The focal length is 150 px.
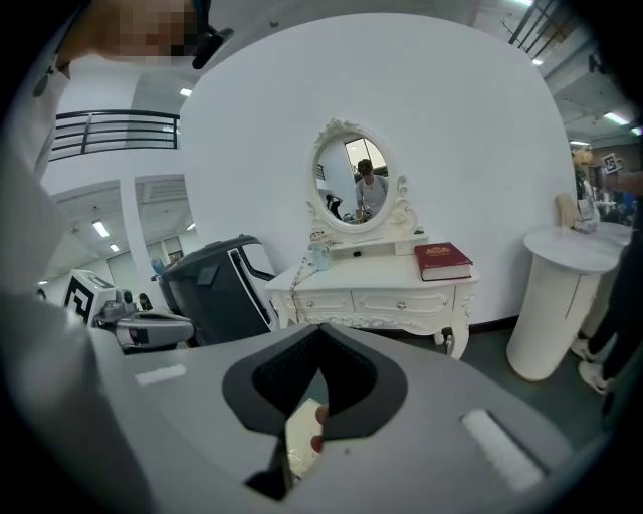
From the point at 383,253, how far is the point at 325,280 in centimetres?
38.0

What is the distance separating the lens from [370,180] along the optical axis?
822mm

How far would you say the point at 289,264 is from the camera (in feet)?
3.95

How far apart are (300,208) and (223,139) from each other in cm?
115.6

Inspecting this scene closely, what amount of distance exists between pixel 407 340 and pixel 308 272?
950 mm

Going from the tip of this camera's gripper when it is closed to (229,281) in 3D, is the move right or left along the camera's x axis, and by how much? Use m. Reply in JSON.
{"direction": "left", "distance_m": 0.517}

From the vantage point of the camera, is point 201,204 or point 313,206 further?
point 201,204

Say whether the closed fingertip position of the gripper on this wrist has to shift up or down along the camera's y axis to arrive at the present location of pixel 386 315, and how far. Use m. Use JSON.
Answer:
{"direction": "down", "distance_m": 0.205}

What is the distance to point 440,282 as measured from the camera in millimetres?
424

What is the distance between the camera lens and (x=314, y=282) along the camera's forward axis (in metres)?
0.71

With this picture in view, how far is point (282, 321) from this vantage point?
2.843 ft

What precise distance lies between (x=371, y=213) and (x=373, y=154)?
348mm

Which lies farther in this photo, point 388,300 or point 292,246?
point 292,246

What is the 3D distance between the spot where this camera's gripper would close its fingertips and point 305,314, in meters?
0.69

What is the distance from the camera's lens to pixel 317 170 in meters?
0.92

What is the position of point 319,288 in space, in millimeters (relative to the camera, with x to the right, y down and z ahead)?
(-1, 159, 658)

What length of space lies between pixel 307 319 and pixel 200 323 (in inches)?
23.48

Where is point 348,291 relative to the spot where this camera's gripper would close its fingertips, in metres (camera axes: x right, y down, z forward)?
(0.123, 0.110, 0.511)

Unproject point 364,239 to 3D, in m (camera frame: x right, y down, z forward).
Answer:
(0.266, -0.081, 0.900)

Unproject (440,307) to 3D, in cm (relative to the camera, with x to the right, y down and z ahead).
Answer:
(43.5, 19.9, 44.9)

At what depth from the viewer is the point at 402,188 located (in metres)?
0.73

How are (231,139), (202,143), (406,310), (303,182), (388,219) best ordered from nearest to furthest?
1. (406,310)
2. (388,219)
3. (303,182)
4. (231,139)
5. (202,143)

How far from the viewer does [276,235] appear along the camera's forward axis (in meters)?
1.17

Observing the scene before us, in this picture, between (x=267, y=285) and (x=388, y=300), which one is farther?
(x=267, y=285)

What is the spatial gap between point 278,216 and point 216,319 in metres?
0.81

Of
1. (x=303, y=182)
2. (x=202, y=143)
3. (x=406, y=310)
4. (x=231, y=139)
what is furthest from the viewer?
(x=202, y=143)

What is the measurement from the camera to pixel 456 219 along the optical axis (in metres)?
0.65
